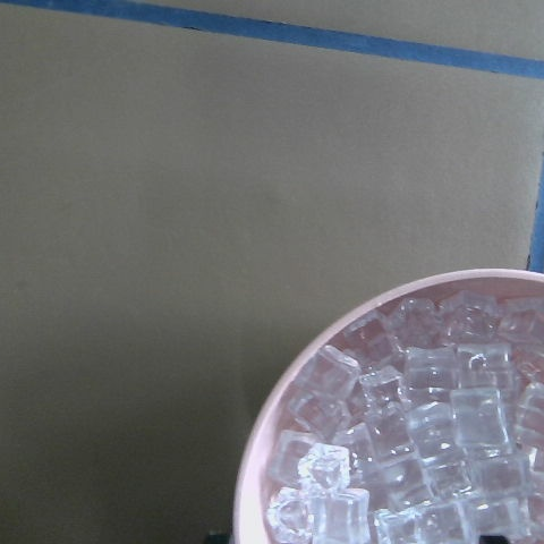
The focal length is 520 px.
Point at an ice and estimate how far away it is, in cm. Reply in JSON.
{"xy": [289, 518], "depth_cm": 24.9}
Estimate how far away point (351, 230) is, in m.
0.30
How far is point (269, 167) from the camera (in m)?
0.30
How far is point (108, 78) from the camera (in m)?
0.29
